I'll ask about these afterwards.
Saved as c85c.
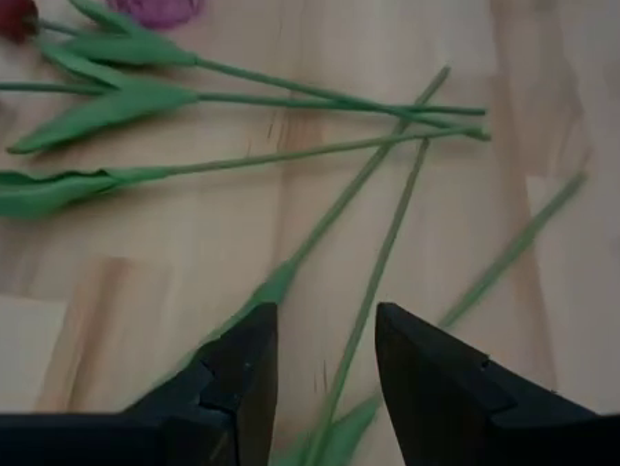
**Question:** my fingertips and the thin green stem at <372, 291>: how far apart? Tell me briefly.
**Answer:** Estimated at 11.9 cm.

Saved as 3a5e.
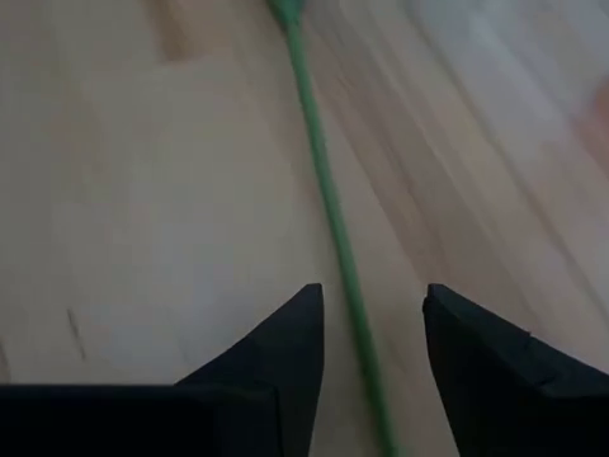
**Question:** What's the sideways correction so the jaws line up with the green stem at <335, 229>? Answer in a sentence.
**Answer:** It comes to 1.2 cm left.

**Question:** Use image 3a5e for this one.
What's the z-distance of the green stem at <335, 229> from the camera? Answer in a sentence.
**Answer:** Its depth is about 12.6 cm.

